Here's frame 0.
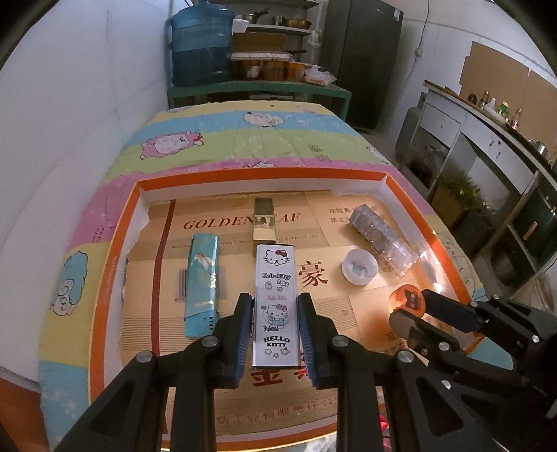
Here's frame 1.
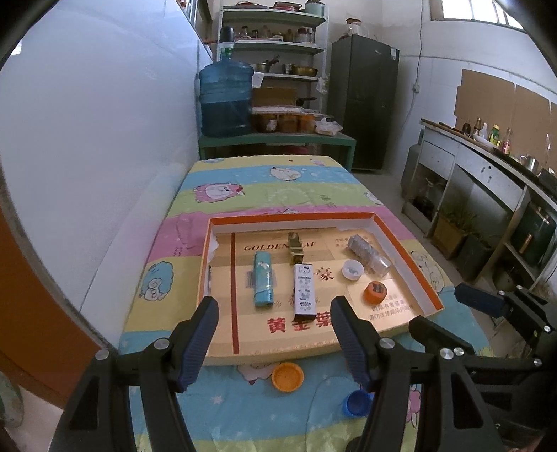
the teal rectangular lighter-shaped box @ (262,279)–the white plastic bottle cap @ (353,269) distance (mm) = 126
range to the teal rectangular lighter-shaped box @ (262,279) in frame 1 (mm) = 260
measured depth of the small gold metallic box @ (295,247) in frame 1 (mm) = 305
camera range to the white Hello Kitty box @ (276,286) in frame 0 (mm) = 123
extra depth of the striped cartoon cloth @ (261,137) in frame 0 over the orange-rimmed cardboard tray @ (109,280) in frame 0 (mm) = 232
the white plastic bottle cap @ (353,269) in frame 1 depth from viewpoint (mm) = 286
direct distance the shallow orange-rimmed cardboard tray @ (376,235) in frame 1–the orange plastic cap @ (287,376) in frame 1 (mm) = 290
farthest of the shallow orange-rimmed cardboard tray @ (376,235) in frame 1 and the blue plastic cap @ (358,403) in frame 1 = shallow orange-rimmed cardboard tray
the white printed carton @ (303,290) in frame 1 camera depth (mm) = 252
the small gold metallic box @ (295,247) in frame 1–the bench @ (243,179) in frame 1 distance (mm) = 318
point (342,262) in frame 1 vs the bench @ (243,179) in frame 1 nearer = point (342,262) in frame 1
